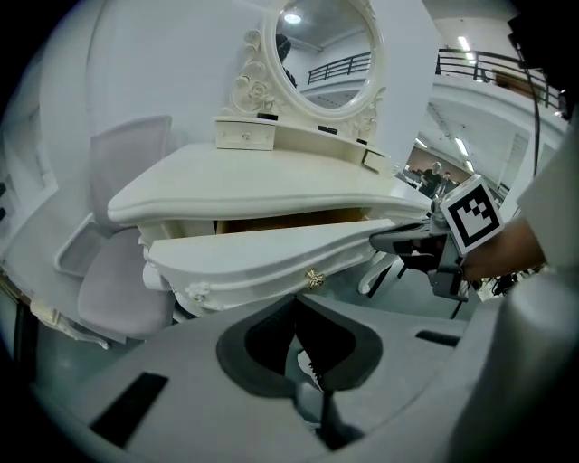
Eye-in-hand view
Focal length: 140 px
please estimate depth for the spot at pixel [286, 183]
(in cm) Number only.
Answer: 20.4
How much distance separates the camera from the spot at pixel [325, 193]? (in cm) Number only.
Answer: 20.0
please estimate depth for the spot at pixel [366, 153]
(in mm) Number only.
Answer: 505
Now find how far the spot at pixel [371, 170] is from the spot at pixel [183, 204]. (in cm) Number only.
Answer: 64.7
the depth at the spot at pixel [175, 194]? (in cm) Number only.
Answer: 13.3
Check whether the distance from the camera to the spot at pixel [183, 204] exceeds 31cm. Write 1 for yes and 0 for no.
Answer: 0
